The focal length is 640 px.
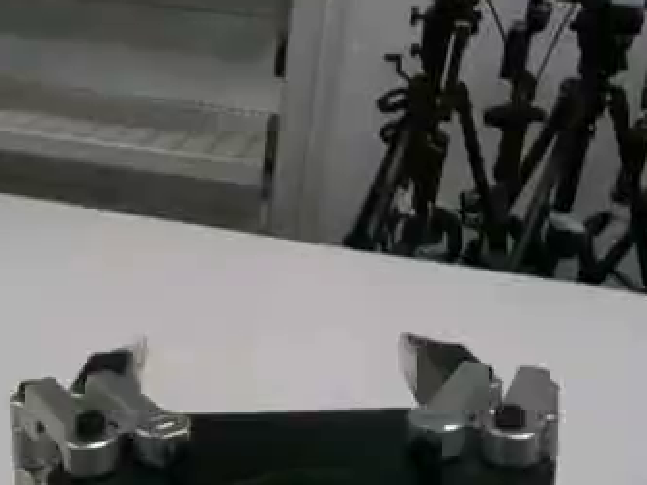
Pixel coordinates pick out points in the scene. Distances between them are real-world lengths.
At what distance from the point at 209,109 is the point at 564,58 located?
77.9 cm

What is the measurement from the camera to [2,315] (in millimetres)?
425

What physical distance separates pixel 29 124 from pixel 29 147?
0.243ft

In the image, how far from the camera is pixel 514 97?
108.5cm

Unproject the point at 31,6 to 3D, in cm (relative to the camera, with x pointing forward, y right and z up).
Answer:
(134.3, -64.7, 52.1)

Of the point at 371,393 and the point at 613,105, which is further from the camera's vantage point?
the point at 613,105

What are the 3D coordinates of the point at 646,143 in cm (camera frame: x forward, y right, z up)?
(120.7, 58.1, 18.0)

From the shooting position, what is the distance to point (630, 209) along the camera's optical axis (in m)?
1.23

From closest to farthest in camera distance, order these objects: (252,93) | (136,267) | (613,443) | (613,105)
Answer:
(613,443)
(136,267)
(613,105)
(252,93)

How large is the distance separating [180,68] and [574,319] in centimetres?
106.8

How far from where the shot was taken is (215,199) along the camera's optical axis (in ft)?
4.69

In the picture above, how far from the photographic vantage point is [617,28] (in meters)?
1.06

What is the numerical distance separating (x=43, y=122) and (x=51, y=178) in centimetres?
32.9

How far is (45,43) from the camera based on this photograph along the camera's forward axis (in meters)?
1.37

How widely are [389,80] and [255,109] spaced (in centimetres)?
32.6

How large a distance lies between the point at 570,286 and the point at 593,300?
2.5 cm

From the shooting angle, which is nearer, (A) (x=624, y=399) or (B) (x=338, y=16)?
(A) (x=624, y=399)

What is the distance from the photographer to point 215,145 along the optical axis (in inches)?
45.26

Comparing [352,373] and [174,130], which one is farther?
[174,130]

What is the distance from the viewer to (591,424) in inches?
16.40

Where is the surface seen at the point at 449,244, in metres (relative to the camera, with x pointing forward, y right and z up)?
(1.156, 0.218, -0.002)

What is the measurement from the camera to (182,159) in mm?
1046

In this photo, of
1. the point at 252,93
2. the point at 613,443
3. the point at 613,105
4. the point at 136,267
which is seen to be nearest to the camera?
the point at 613,443
